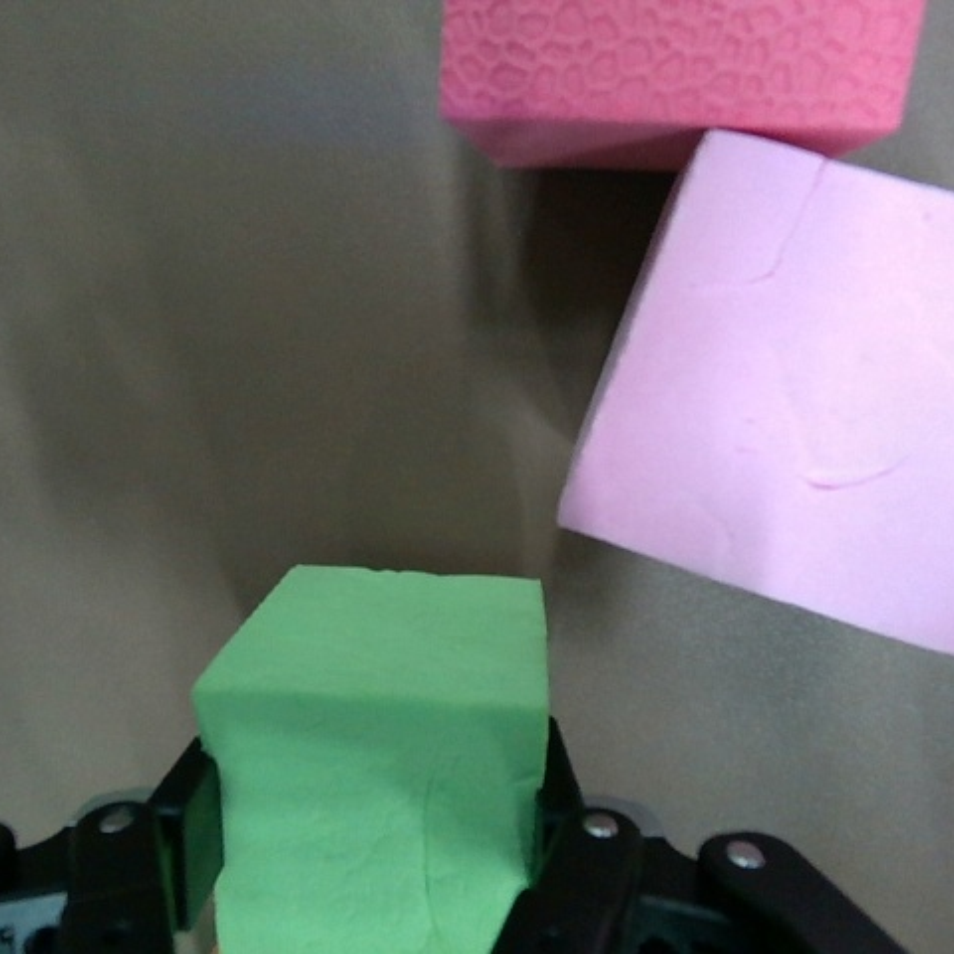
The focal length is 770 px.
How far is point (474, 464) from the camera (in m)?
0.18
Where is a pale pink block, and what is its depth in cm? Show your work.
Location: (803, 398)
Edges: (778, 599), (914, 183)
Span in pixels = √((914 - 778)² + (599 - 183)²) = 438 px
True span ≈ 5.9 cm
Depth = focal length · true span / span in pixels = 770 · 5.9 / 438 = 10.4 cm
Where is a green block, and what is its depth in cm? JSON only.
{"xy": [376, 766], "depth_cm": 12.5}
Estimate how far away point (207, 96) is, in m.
0.17
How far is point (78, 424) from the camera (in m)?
0.20
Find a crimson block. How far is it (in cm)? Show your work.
Location: (684, 70)
Edges: (440, 84), (907, 84)
Span in pixels = 907 - 440 = 467 px
True span ≈ 6.0 cm
Depth = focal length · true span / span in pixels = 770 · 6.0 / 467 = 9.9 cm
